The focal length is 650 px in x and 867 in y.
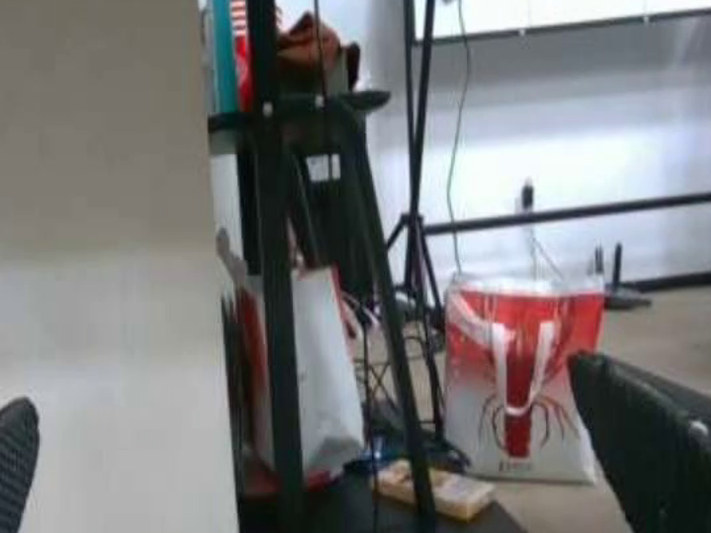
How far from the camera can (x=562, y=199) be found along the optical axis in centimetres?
318.4

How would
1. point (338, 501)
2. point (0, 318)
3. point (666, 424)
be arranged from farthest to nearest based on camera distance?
point (338, 501), point (0, 318), point (666, 424)

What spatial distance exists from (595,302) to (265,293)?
2.308 feet

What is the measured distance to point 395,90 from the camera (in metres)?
2.851

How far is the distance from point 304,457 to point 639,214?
263.3 centimetres

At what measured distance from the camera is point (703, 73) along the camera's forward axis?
328.0cm

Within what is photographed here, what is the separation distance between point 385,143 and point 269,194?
2.043 metres

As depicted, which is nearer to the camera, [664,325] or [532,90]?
[664,325]

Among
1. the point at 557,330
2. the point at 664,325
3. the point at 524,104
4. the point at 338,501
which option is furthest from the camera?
the point at 524,104

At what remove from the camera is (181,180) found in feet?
2.510

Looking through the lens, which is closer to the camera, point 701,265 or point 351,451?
point 351,451

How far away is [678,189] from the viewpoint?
3.307 meters

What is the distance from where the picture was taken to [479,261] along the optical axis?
3097mm

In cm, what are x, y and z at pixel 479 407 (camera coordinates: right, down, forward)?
(24.7, 21.8, 134.6)

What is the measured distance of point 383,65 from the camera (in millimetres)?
2820

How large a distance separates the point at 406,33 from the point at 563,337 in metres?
1.573

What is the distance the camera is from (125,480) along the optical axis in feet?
2.526

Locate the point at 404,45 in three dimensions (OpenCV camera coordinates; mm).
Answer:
(191, -675, 2801)

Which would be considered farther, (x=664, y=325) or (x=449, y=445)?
(x=664, y=325)

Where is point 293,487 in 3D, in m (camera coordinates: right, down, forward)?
(-0.091, 0.249, 0.945)

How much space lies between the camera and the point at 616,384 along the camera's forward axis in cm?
11.4

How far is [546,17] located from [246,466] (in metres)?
2.121

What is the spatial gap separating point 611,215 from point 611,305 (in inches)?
12.17
